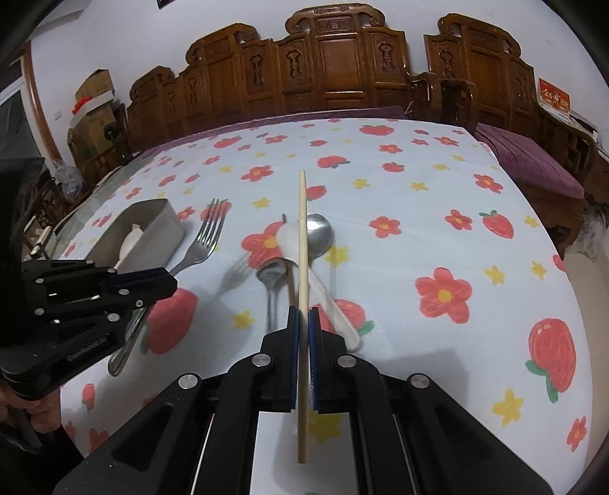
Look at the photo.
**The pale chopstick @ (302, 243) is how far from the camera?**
about 14.3 cm

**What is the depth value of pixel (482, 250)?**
about 19.4 cm

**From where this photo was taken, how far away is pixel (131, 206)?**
about 29.0 cm

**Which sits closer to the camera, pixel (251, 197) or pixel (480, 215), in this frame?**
pixel (480, 215)

